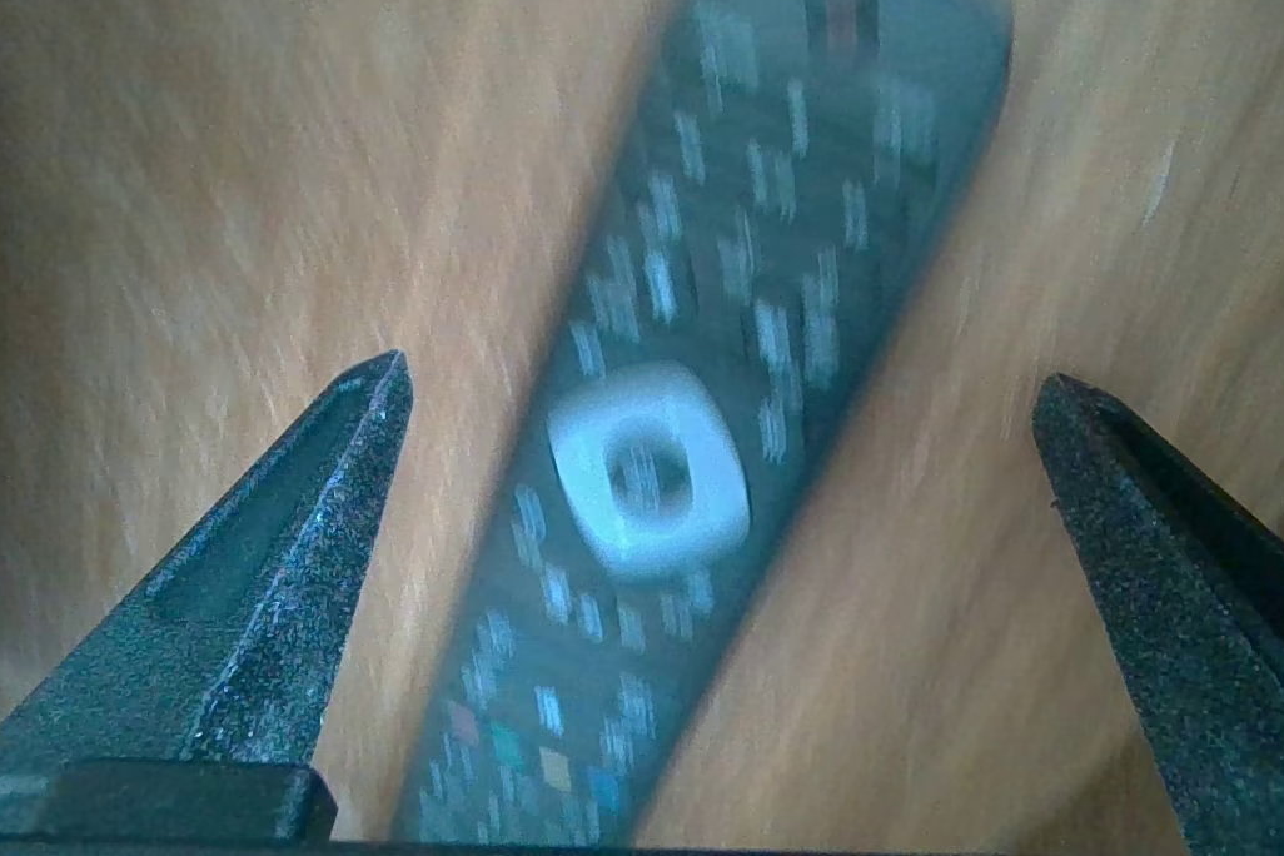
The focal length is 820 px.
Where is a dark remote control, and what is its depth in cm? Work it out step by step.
Position in the image: (672, 457)
Endpoints: (547, 357), (818, 469)
Apparent span = sqrt((818 - 547)^2 + (469 - 357)^2) = 293 px
Actual span: about 4.7 cm
Distance from the camera = focal length * actual span / apparent span = 820 * 4.7 / 293 = 13.2 cm
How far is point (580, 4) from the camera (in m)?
0.13
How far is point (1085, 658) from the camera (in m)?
0.15
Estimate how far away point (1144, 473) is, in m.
0.10
